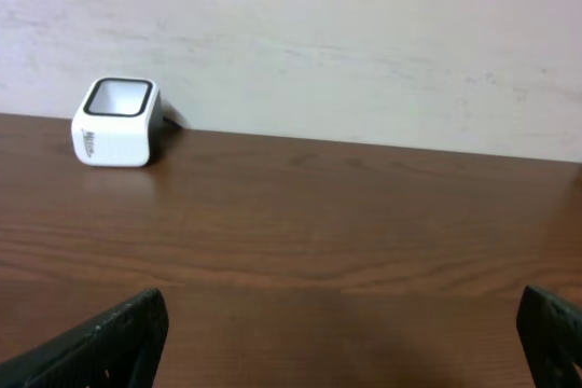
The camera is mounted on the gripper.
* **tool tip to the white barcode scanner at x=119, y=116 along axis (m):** 0.352
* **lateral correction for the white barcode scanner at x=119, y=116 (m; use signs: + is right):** -0.270
